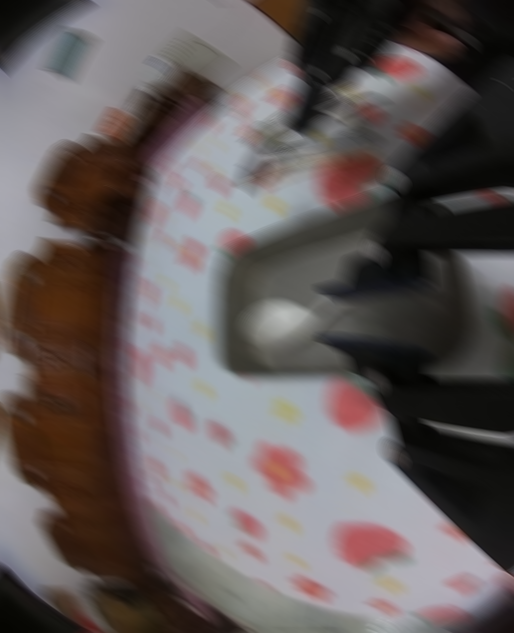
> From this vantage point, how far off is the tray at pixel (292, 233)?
It's roughly 20.1 cm from the lens.
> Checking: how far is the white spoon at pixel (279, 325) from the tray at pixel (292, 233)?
My estimate is 8.4 cm.
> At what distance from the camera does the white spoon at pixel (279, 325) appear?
It's about 22.4 cm away.
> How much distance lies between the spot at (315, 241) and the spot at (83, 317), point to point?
~120.7 cm
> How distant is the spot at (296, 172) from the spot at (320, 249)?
I get 12.0 cm.
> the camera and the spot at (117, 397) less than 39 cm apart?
Nope
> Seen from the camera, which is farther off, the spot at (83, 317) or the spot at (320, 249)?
Farther: the spot at (83, 317)
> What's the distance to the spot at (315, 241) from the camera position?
Somewhere near 21.7 cm.
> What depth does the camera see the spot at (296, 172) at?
Looks like 26.4 cm.
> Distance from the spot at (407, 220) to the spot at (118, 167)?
Close to 98.4 cm.
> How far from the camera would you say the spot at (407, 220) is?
Around 6.1 cm.
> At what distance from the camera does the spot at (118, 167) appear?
64.4 cm from the camera.
